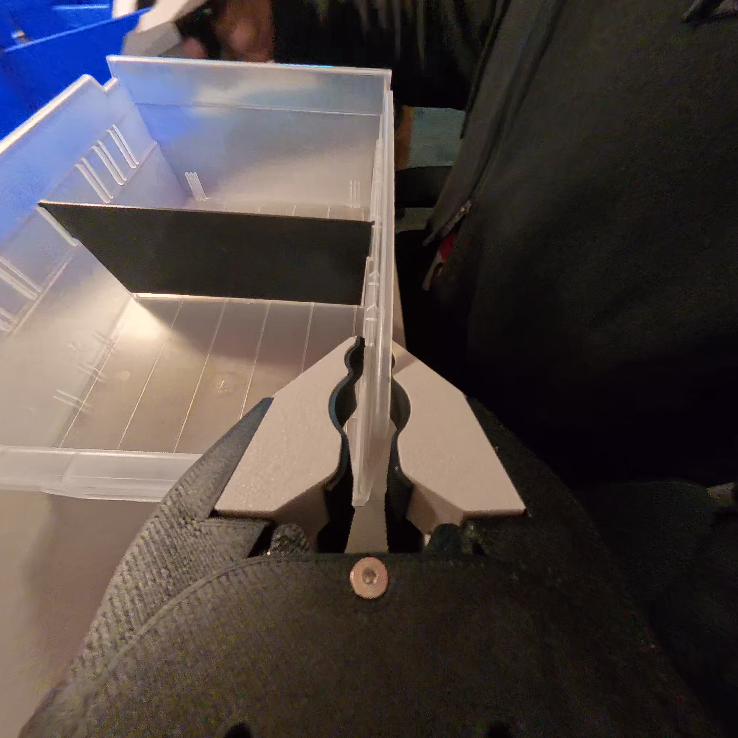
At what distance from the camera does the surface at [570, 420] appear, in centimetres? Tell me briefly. Looking through the camera, the surface at [570, 420] is about 23.2cm away.
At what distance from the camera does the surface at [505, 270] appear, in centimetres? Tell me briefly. Looking through the camera, the surface at [505, 270] is about 22.9cm away.
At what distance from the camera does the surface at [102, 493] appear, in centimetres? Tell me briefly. Looking through the camera, the surface at [102, 493] is about 14.4cm away.
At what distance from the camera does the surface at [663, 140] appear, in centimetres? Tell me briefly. Looking through the camera, the surface at [663, 140] is about 14.1cm away.
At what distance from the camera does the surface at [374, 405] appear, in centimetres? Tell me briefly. Looking through the camera, the surface at [374, 405] is about 11.5cm away.
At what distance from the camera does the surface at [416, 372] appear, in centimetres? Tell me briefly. Looking through the camera, the surface at [416, 372] is about 10.6cm away.
